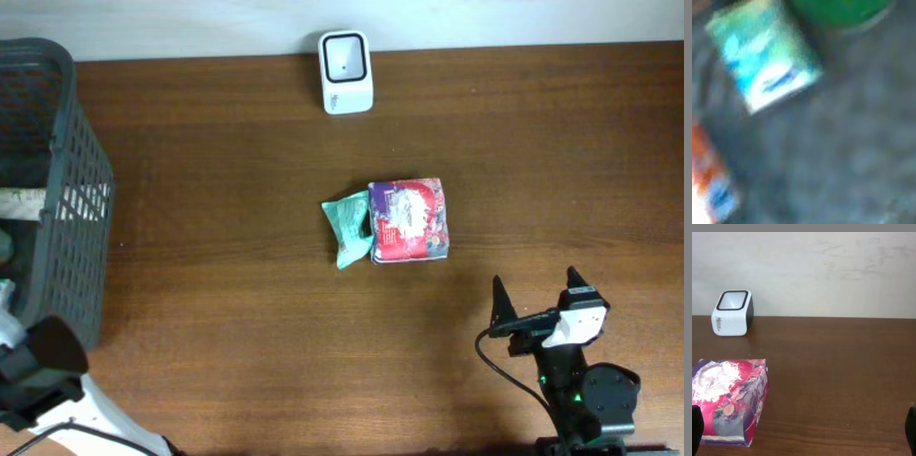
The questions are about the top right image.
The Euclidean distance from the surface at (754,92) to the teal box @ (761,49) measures 0.032 m.
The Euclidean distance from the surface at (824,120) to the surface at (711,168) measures 0.087 m.
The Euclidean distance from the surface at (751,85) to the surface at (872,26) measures 0.100 m.
